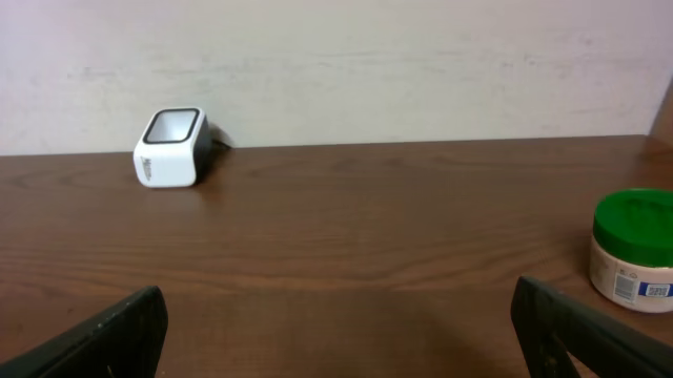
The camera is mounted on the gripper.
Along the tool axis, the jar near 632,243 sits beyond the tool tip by 14.7 centimetres.
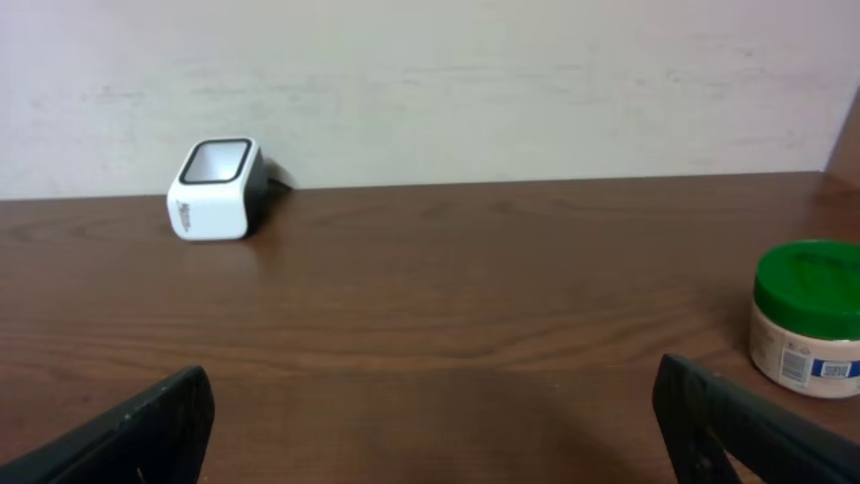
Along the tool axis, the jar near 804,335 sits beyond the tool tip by 14.7 centimetres.
